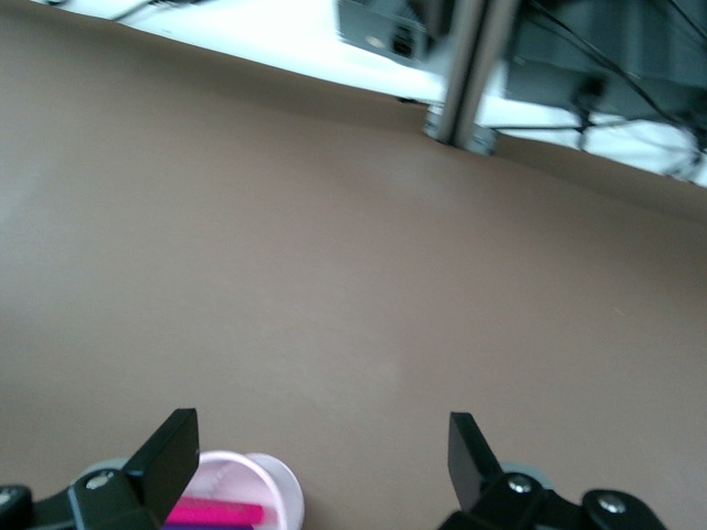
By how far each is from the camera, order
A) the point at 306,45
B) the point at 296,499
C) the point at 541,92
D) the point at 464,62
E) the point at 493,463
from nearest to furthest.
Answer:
1. the point at 493,463
2. the point at 296,499
3. the point at 464,62
4. the point at 541,92
5. the point at 306,45

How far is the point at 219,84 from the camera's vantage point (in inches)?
21.35

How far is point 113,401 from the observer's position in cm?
39.1

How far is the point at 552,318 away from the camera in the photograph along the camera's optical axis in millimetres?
406

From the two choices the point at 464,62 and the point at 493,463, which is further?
the point at 464,62

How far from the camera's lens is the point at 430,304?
41.6 cm

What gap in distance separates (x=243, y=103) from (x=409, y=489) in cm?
46.4

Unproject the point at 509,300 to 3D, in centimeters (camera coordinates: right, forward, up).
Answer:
(14.9, 41.4, -3.3)

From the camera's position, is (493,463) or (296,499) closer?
(493,463)

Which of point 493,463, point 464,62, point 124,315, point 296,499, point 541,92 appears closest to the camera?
point 493,463

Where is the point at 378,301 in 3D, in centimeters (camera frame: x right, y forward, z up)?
(2.2, 41.9, -3.4)

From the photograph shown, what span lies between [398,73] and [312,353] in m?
0.368

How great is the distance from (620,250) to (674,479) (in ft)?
0.686

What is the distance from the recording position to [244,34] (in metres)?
0.579

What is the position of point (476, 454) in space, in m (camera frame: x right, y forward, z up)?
(0.033, 0.118, -0.052)

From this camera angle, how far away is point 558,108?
49.9 cm

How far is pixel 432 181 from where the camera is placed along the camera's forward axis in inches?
18.54

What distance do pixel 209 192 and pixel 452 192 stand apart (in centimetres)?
26.9

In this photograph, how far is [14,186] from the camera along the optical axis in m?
0.492

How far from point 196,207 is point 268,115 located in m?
0.146

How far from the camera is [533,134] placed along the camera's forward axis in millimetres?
490

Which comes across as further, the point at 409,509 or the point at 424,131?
the point at 424,131

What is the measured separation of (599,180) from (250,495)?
0.456m
